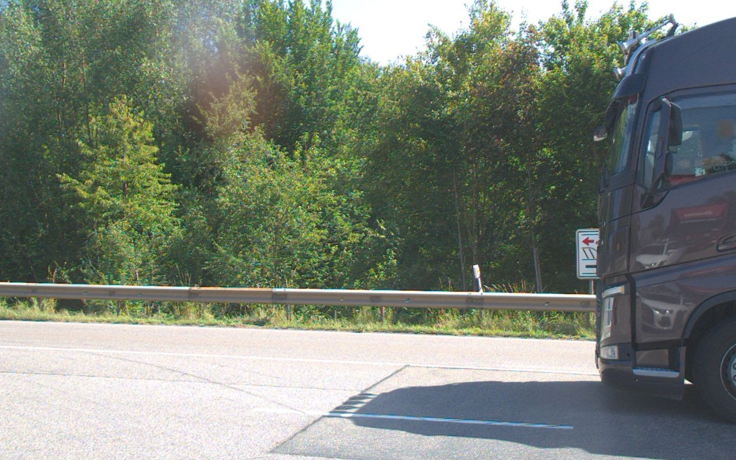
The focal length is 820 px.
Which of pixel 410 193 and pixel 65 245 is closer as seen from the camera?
pixel 410 193

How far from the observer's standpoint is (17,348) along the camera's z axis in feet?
41.9

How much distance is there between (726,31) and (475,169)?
14.9 metres

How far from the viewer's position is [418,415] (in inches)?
304

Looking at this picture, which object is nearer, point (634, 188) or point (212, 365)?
point (634, 188)

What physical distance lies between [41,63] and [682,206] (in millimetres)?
31774

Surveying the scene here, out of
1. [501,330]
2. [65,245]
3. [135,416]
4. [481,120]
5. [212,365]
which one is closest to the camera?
[135,416]

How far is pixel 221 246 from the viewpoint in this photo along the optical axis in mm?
22240

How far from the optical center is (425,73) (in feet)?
71.1

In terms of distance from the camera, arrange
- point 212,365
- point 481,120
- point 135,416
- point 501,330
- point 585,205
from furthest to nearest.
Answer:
1. point 585,205
2. point 481,120
3. point 501,330
4. point 212,365
5. point 135,416

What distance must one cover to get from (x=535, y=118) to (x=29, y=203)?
80.5ft

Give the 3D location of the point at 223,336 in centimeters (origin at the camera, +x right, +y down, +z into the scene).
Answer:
(-261, 183, 1475)

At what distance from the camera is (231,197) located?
24944mm

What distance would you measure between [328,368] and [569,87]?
1037cm

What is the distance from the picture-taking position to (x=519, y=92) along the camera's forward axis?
18.9 m

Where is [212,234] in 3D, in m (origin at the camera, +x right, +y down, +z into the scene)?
(-4.84, 0.12, 25.39)

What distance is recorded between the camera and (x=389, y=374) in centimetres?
1030

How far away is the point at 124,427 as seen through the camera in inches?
280

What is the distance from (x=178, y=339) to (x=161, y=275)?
1158 cm

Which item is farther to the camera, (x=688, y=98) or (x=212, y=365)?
(x=212, y=365)

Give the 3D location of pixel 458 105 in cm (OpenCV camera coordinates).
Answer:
(223, -291, 2013)

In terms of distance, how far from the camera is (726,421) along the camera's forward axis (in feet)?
24.6

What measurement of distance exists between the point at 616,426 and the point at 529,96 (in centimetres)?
1465
